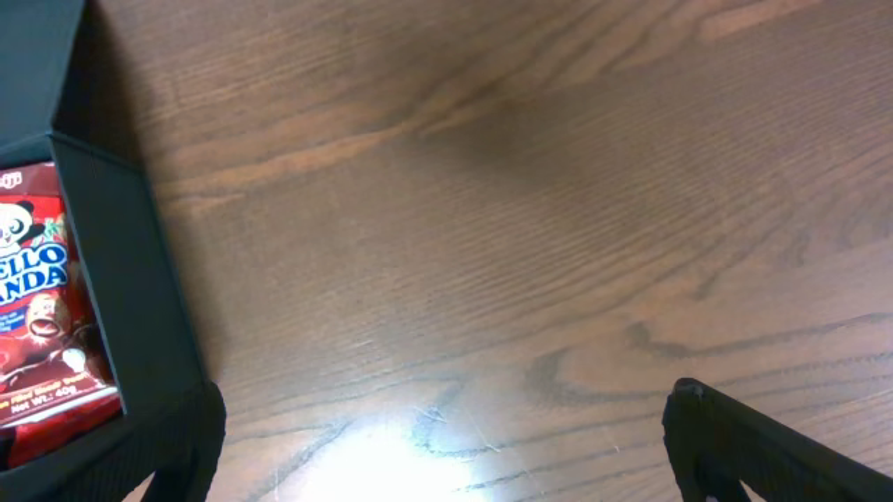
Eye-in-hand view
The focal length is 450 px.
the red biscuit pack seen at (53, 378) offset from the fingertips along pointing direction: 4.6 in
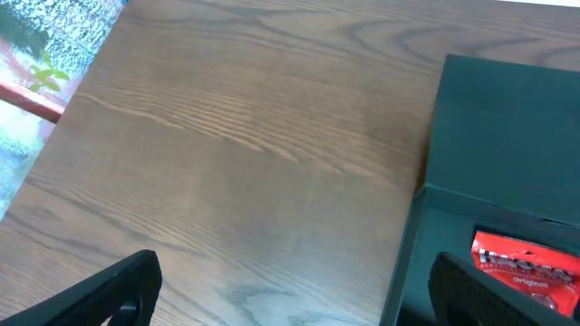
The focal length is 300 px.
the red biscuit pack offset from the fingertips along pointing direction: 6.9 in
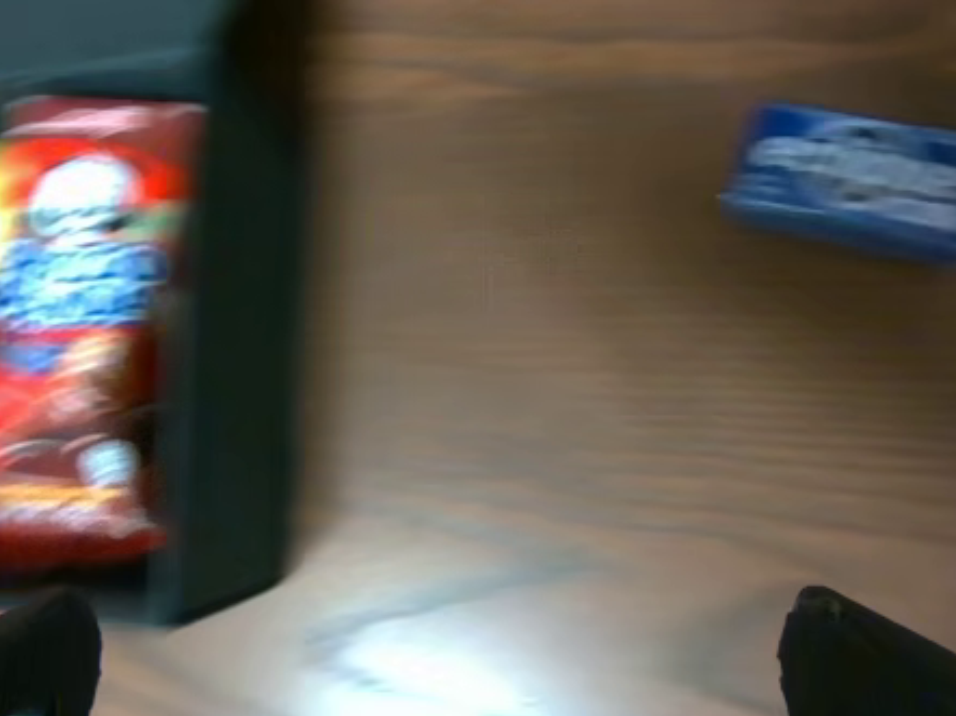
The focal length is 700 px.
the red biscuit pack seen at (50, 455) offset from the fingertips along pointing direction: 4.3 in
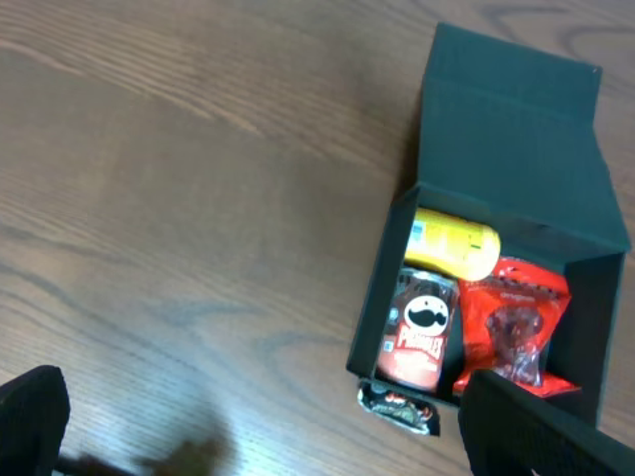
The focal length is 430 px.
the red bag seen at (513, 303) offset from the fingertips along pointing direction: 10.6 in
